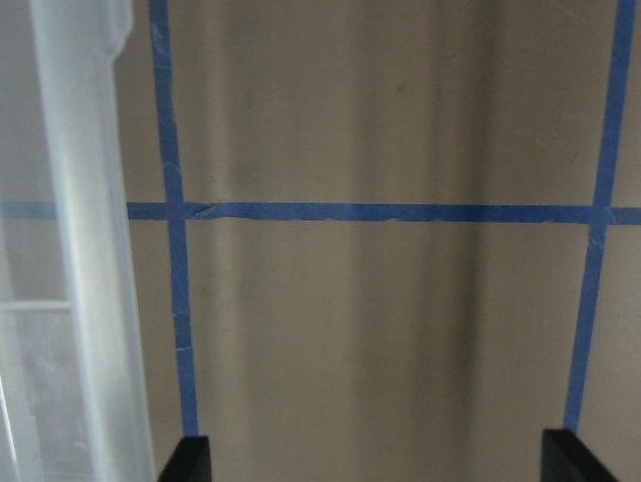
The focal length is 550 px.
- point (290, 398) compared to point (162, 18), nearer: point (162, 18)
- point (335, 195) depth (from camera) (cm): 30.2
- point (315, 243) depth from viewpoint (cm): 30.9
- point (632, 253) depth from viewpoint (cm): 30.5
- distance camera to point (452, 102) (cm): 28.7
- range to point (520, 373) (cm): 32.7
